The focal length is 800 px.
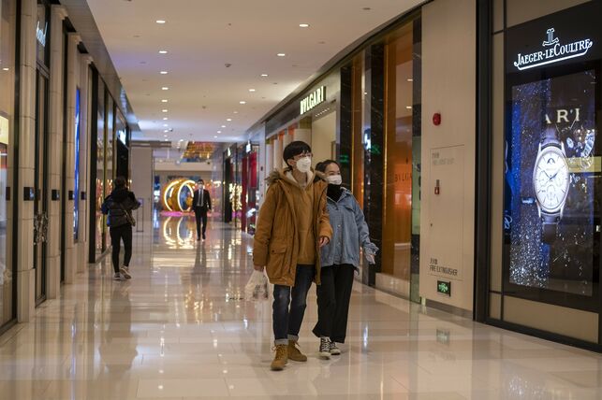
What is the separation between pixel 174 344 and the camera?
6.57m

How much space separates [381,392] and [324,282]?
1240 mm

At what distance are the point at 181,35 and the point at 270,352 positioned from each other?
6126mm

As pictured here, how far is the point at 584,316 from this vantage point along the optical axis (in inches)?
266

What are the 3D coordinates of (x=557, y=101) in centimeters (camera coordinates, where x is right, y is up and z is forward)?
(229, 88, 714)

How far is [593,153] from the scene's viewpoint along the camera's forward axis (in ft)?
22.0

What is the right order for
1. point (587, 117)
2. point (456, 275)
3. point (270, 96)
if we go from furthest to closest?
point (270, 96) > point (456, 275) > point (587, 117)

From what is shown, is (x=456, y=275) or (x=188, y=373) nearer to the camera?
(x=188, y=373)

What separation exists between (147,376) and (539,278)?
3.81 meters

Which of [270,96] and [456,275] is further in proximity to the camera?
[270,96]

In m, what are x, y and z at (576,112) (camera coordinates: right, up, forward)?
(2.38, 0.76, 6.90)

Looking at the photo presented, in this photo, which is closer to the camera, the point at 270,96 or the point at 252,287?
the point at 252,287

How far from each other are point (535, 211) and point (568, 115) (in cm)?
95

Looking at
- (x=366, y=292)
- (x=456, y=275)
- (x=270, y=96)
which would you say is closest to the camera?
(x=456, y=275)

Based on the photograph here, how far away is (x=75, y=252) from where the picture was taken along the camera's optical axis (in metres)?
12.2

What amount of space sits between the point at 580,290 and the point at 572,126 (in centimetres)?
142

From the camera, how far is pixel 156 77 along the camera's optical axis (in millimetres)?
15289

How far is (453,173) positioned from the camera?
28.5 feet

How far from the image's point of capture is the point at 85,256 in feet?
44.3

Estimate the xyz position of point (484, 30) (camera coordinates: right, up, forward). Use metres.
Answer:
(1.88, 1.74, 8.19)

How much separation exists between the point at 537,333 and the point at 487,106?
2.33 meters

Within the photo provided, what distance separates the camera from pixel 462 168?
8500 millimetres

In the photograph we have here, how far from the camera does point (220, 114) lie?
898 inches
